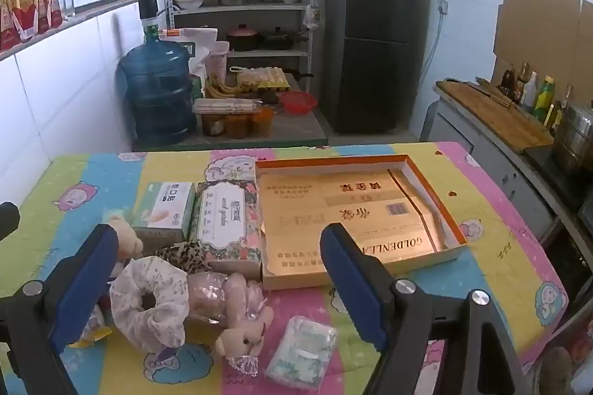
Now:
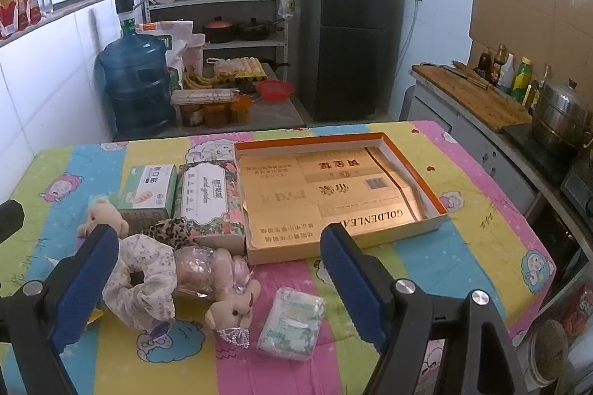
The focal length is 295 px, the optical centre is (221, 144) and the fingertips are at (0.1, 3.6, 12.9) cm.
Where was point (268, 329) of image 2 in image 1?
[278, 358]
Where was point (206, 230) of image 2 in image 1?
[221, 254]
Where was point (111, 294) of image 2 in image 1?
[121, 315]
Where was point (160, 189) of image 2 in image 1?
[177, 208]
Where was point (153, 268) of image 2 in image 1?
[166, 295]
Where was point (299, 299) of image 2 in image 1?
[311, 329]
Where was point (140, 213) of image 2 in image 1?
[156, 233]
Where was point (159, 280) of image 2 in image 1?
[171, 308]
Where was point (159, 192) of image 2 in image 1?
[176, 212]
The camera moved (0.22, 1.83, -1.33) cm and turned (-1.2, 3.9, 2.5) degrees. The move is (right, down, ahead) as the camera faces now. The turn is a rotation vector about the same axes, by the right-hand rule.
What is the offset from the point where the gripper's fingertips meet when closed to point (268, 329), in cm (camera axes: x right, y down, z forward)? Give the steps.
In image 1: (278, 358)
Lens distortion: too large to triangulate
Depth ≈ 24.8 cm
Right of the camera ≈ 4.7 cm
Down from the camera ≈ 18.3 cm
Offset = (right, down, depth) − fingertips = (4.7, 18.3, 24.8) − (0.1, 3.6, 12.9) = (4.6, 14.7, 11.9) cm
Between the fingers? no
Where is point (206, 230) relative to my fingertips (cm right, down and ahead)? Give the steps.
In image 1: (221, 254)
Lens distortion: too large to triangulate
Depth ≈ 32.5 cm
Right of the camera ≈ -1.8 cm
Down from the camera ≈ 9.7 cm
Offset = (right, down, depth) − fingertips = (-1.8, 9.7, 32.5) − (0.1, 3.6, 12.9) = (-1.9, 6.1, 19.6) cm
Between the fingers? no
